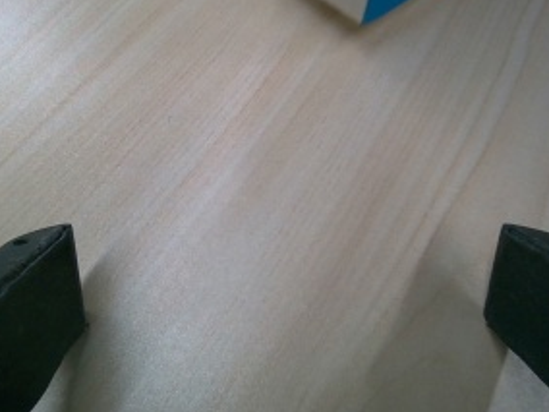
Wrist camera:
1. Which one is closer up, the point at (128,113) or the point at (155,382)?
The point at (155,382).
2. Find the distance between the point at (269,283) and the point at (128,113). Give it in centimetres.
Roughly 6.8 centimetres.
3. How far off is the point at (381,343) from the point at (329,312) in centimetres?
Roughly 1.4 centimetres.
4. Compare the depth of the point at (41,341) and the point at (232,339); which is closer to the camera?
The point at (41,341).
